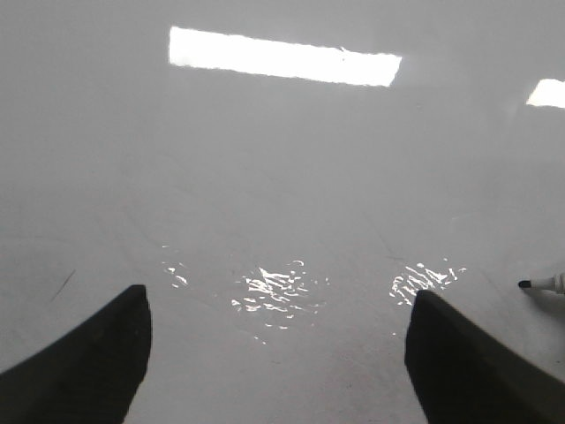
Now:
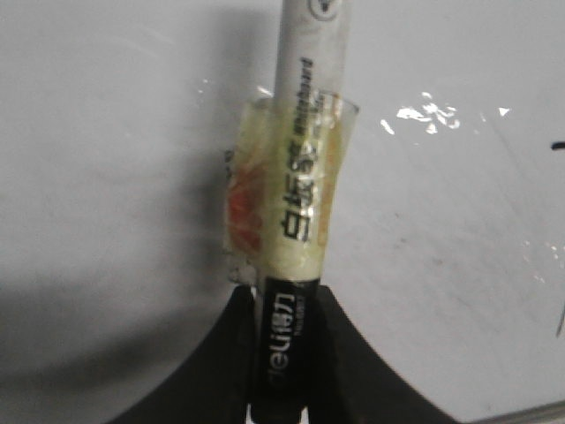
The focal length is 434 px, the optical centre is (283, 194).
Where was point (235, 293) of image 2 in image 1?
on the gripper
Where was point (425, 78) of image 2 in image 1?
[444, 254]
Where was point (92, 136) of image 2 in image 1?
[290, 289]
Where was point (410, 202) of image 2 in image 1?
hidden
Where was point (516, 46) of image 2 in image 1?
[487, 236]
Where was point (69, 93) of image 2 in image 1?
[282, 268]
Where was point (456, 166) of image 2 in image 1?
[470, 301]
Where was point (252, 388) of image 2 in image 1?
on the gripper
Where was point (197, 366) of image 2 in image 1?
on the gripper
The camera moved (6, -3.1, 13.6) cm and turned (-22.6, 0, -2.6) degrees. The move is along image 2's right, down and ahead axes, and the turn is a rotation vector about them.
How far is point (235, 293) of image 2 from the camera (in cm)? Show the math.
Same point in image 1: it moves with the camera, so can't triangulate
Estimated depth ≈ 10.7 cm
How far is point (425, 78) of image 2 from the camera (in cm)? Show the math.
Same point in image 1: (444, 254)
Lens distortion: small
Without the rotation = (444, 254) rotated by (22.6, 0, 2.6) degrees = (448, 88)
Disparity in x = 448 − 425 = 23 px
Pixels from centre = 448 − 283 = 165 px
Depth = (focal length × move right − pixels from centre × move ahead) / disparity = (434 × 6 − 165 × 13.6) / 23 = (2604 − 2244) / 23 = 360 / 23 = 15.7 cm
